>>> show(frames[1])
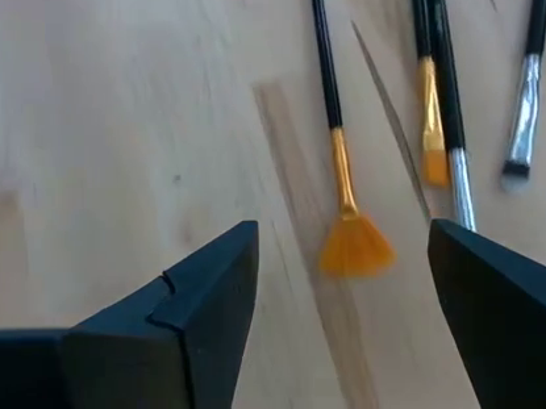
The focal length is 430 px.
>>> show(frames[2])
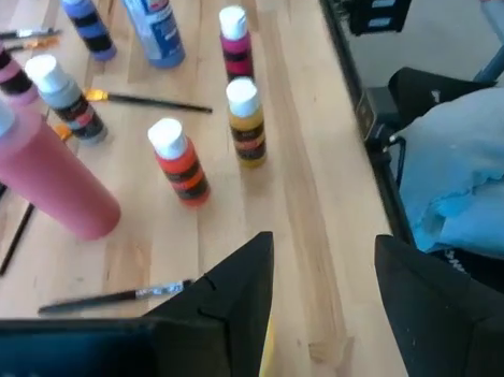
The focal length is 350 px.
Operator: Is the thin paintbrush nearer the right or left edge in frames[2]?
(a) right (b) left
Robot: b
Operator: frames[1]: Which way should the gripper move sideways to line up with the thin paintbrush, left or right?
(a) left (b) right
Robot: b
